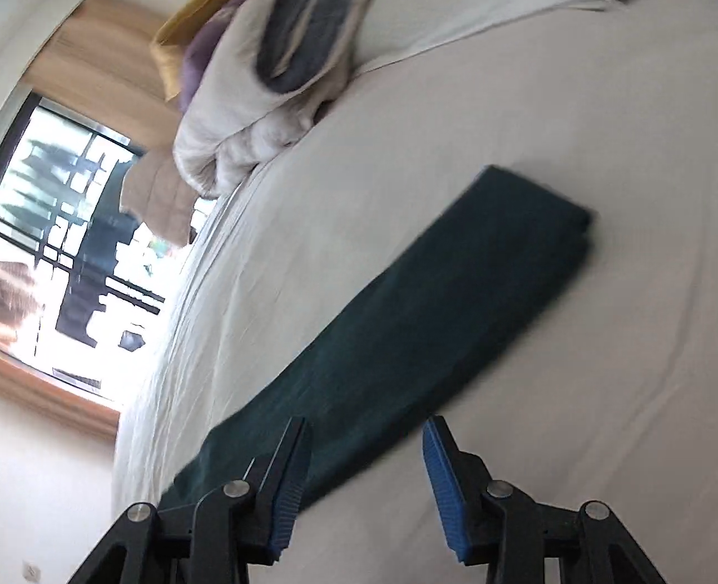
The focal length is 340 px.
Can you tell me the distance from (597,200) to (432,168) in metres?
0.143

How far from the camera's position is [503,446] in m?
0.121

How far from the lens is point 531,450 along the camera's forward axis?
0.364ft

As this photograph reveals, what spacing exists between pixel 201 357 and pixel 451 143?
1.494 feet

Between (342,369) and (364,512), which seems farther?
(342,369)

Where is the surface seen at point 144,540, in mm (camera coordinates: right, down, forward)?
(-47, 51, 47)

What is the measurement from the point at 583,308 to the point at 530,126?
0.144 meters

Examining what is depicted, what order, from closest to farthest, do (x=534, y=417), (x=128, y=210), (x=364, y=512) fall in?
(x=534, y=417)
(x=364, y=512)
(x=128, y=210)

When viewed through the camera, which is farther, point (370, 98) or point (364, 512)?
point (370, 98)

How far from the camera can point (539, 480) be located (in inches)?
3.99

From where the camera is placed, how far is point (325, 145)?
1.660ft

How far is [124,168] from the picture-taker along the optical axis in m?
2.483

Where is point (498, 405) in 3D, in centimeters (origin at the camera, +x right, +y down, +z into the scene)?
(6.0, 4.7, 13.1)

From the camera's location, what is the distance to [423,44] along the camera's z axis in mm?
458

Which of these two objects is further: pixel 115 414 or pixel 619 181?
pixel 115 414

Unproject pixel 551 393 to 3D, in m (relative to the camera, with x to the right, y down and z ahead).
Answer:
(0.077, 0.039, 0.116)

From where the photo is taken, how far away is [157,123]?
1.933 m

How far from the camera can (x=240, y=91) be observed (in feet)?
1.854

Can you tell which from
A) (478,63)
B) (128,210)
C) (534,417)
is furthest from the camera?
(128,210)

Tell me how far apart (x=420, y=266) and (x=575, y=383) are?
113 mm

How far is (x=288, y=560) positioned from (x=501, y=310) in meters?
0.201

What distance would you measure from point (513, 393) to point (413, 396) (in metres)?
0.050

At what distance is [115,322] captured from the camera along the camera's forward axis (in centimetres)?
302.3
